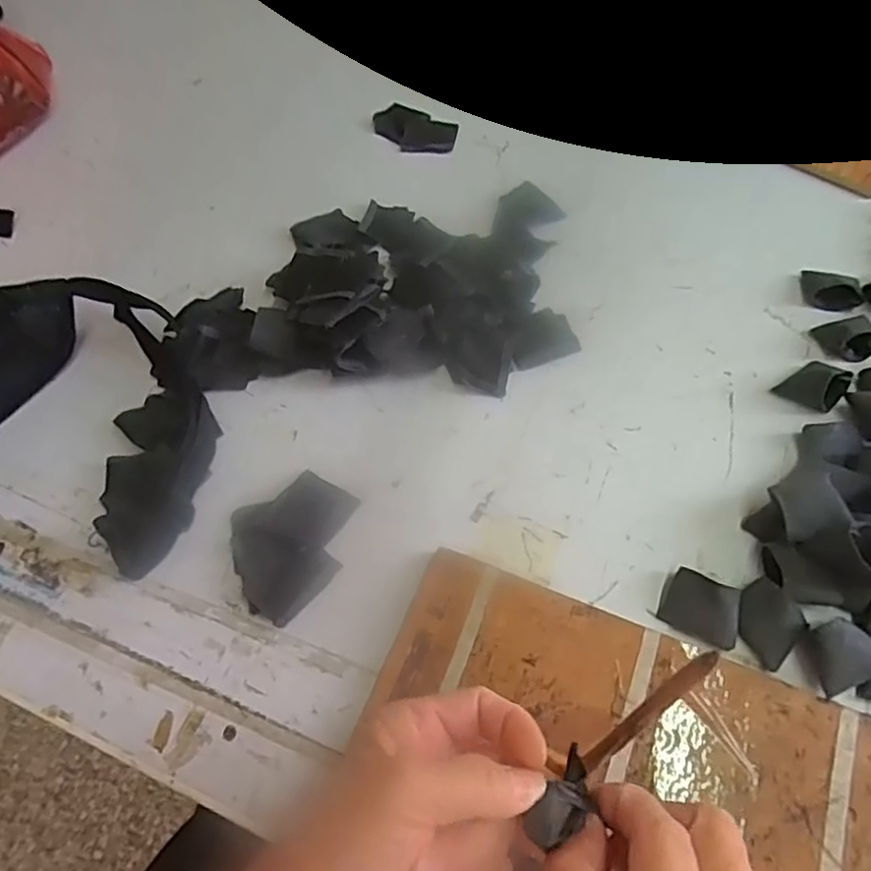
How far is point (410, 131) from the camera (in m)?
0.653
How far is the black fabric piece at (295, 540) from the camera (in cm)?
42.9
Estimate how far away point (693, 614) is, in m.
0.372
